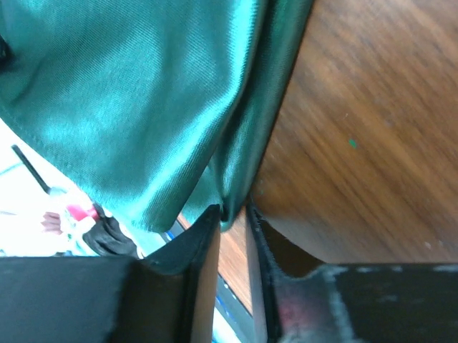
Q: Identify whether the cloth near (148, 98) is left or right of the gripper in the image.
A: left
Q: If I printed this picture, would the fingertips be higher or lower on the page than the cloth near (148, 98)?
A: lower
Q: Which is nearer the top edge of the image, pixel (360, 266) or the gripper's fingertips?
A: the gripper's fingertips
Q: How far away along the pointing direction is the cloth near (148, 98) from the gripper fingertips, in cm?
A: about 1.1 cm
